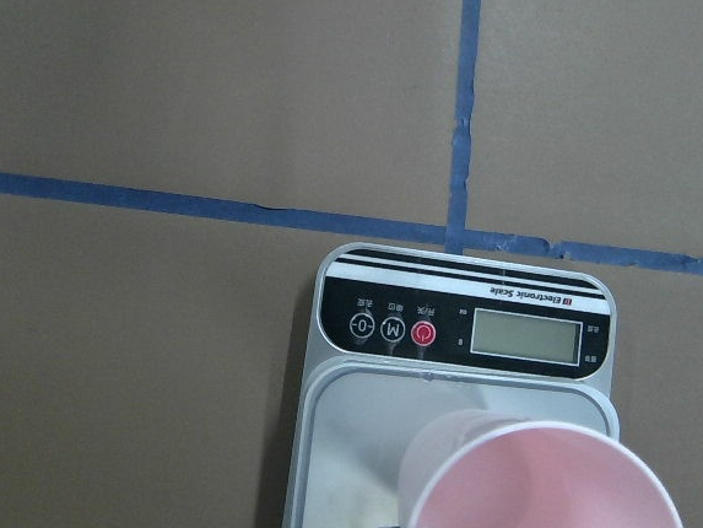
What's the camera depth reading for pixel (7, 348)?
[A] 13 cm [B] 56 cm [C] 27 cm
[C]
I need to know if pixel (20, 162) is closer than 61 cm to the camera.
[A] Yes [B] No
[A]
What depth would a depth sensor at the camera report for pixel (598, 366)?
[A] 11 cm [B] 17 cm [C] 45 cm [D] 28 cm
[D]
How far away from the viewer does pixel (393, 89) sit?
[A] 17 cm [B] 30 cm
[B]
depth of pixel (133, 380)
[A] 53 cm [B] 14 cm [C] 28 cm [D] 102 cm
[C]
